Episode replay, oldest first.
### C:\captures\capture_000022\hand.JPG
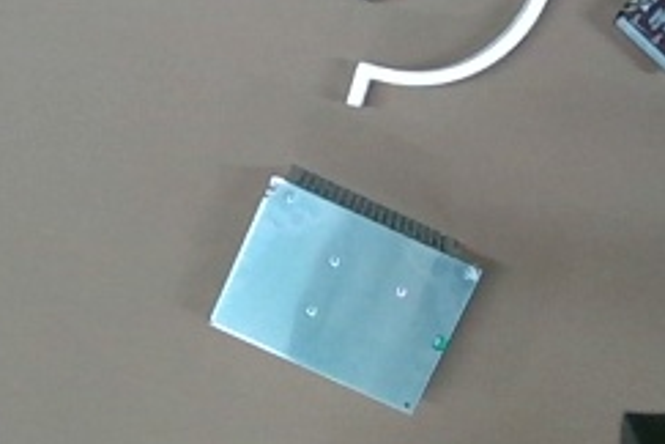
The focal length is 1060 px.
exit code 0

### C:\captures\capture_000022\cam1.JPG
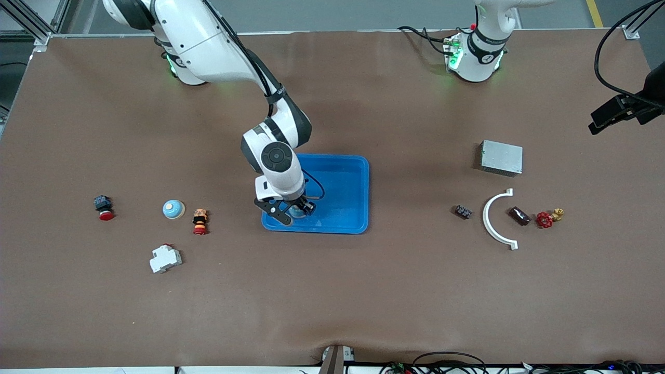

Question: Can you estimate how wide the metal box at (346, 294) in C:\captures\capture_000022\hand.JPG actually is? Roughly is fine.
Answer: 0.13 m

